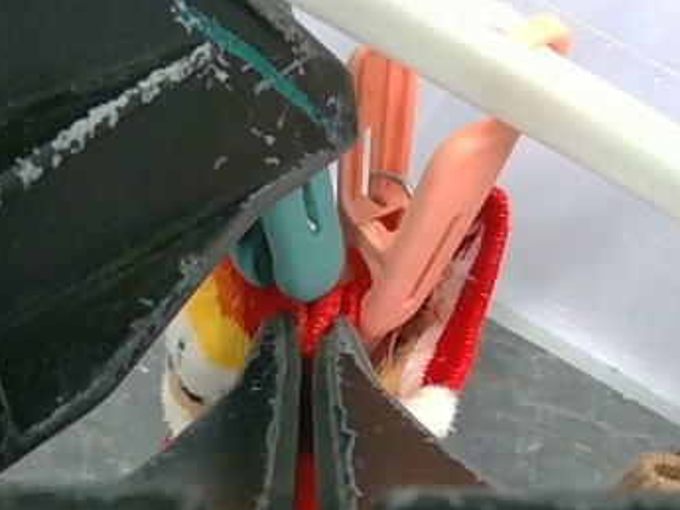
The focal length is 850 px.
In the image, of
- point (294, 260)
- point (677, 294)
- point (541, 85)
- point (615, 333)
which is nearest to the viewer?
point (541, 85)

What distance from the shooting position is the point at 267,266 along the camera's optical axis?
0.143 m

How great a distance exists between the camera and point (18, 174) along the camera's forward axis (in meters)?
0.079

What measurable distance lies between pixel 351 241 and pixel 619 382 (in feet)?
1.873

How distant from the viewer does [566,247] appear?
628mm

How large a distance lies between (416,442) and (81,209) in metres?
0.042

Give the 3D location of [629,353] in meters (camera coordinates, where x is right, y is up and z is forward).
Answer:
(0.225, -0.076, 0.669)

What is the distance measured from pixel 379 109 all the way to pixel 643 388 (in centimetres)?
58.8

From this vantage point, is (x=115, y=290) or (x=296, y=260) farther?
(x=296, y=260)

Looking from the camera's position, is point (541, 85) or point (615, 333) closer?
point (541, 85)

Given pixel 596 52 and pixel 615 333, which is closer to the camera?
pixel 596 52

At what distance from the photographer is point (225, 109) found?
0.343 ft

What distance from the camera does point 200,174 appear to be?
10.3 cm

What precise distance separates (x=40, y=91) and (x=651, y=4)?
48.0 cm

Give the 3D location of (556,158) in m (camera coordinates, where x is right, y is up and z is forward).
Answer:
(0.148, 0.066, 0.585)

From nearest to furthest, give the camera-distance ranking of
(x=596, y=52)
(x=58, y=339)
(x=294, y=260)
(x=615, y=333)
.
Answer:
(x=58, y=339), (x=294, y=260), (x=596, y=52), (x=615, y=333)

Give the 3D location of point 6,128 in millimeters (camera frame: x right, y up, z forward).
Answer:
(-31, 12, 78)

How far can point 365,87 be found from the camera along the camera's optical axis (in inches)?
5.35

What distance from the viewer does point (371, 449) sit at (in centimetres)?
8.6

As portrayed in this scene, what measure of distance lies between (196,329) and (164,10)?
0.071 meters

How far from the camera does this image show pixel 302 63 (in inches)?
4.54

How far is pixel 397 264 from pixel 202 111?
5.1 centimetres

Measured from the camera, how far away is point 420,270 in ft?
0.462
